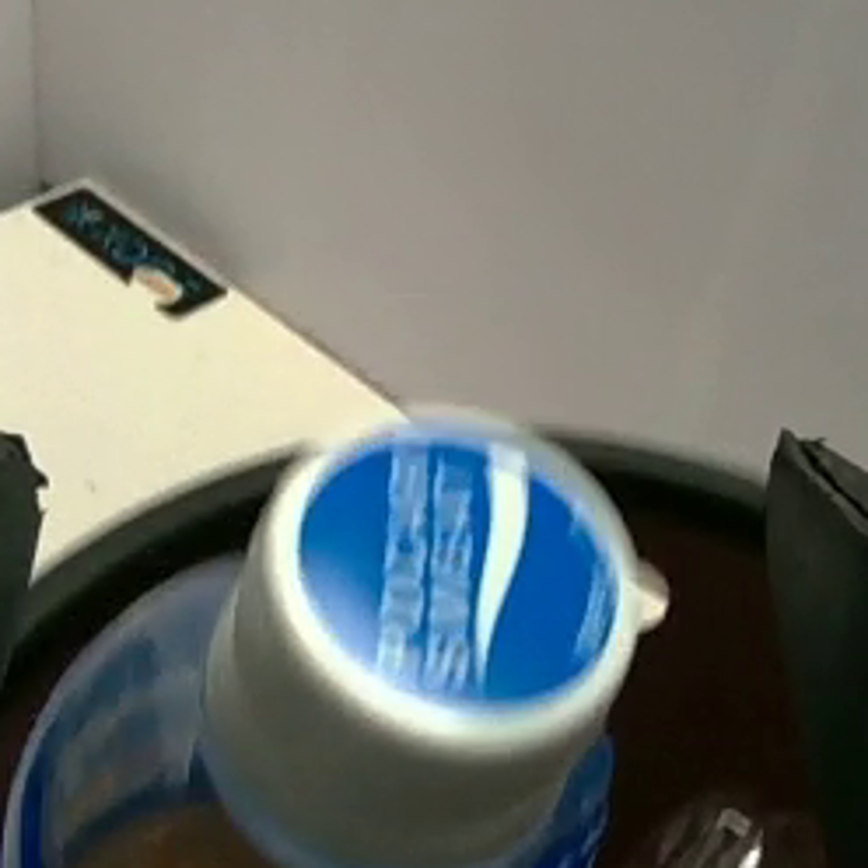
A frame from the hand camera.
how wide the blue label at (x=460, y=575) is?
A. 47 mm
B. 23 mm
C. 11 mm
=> B. 23 mm
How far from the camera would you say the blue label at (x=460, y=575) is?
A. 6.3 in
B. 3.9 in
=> B. 3.9 in
